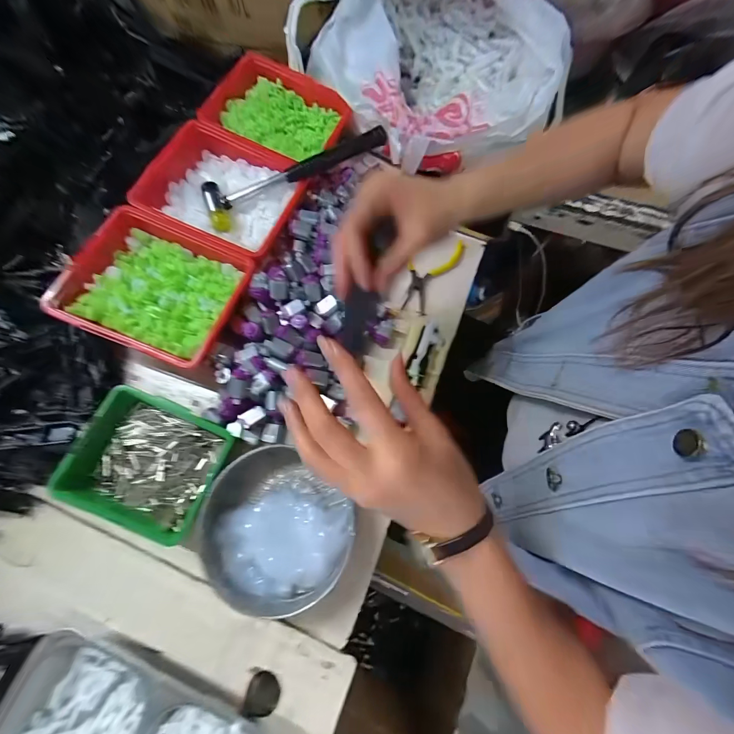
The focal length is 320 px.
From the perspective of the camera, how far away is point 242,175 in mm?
413

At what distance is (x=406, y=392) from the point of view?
0.727 feet

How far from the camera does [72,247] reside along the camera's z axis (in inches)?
14.99

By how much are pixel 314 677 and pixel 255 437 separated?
0.224 meters

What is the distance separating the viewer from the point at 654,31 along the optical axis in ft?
1.574

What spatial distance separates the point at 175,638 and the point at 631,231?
2.435ft

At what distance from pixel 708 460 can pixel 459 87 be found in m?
0.533

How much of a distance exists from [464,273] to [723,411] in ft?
0.967

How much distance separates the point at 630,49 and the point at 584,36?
0.104 m

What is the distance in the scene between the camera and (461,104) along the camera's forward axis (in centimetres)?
38.9

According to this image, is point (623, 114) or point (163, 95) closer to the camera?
point (623, 114)

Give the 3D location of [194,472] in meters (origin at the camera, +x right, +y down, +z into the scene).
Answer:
(-0.169, 0.103, 0.309)

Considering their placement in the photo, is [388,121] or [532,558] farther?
[388,121]

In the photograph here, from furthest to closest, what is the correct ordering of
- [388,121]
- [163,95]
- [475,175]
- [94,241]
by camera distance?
[163,95] > [388,121] > [94,241] > [475,175]

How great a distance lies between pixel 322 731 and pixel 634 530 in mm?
304

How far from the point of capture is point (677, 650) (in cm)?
17.9

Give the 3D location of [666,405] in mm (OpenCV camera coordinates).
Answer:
(184, 24, 194)

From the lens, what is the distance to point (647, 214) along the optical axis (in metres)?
0.464

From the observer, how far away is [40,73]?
380mm

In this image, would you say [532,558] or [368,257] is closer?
[368,257]

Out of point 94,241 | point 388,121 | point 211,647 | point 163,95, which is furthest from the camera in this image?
point 163,95

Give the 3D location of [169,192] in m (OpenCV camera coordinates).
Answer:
(-0.249, -0.219, 0.398)

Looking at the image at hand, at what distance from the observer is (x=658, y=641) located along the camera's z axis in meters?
0.191
